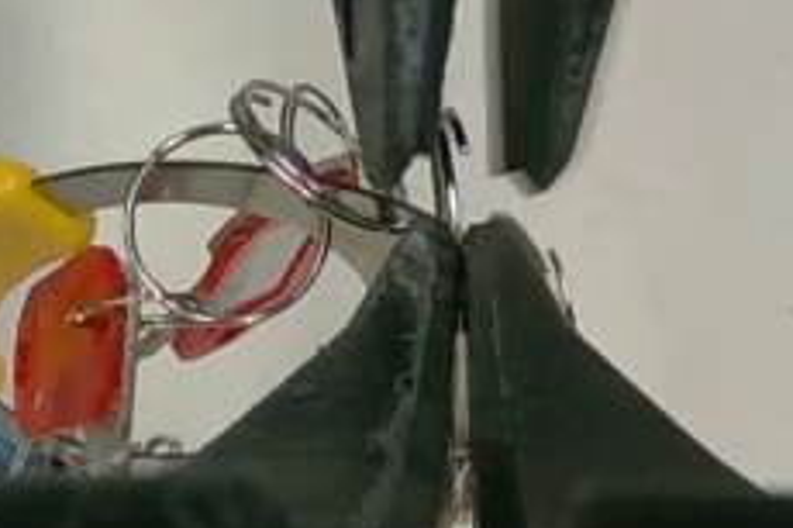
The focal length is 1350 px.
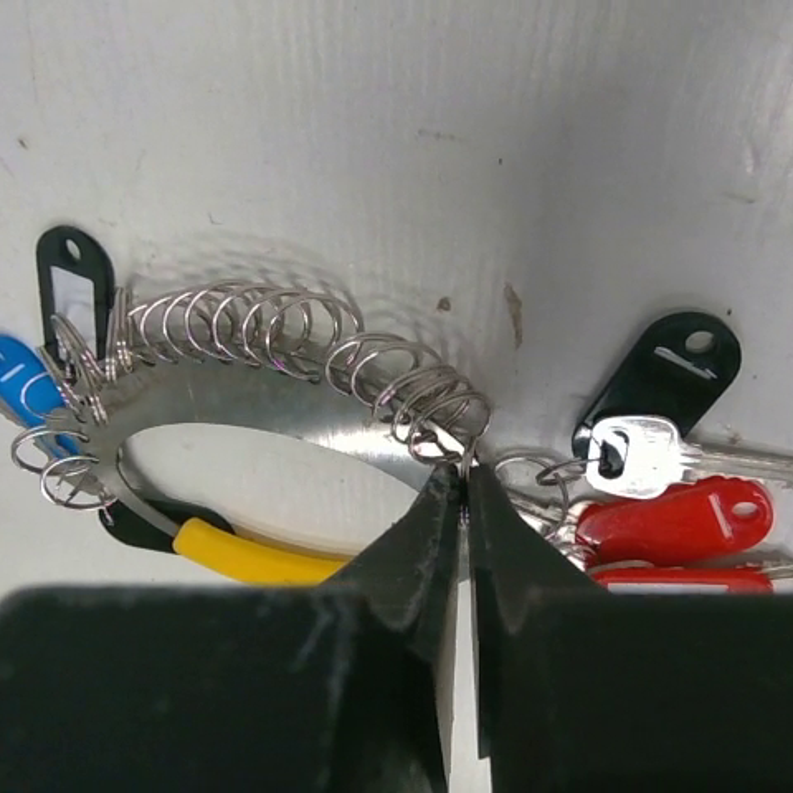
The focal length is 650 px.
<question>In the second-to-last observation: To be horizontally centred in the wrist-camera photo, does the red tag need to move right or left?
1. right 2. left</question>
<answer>1</answer>
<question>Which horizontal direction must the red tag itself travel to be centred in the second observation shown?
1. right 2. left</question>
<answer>2</answer>
